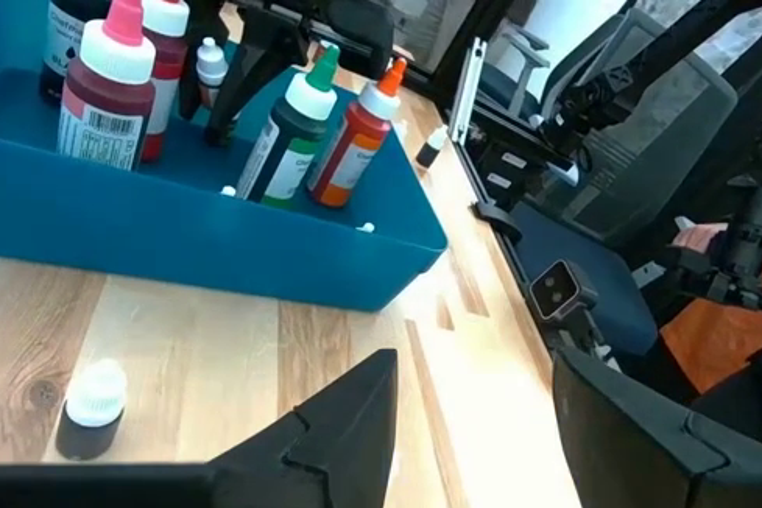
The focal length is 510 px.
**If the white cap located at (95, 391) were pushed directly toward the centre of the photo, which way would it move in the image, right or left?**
right

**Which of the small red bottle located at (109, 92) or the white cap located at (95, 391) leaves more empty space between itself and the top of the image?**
the white cap

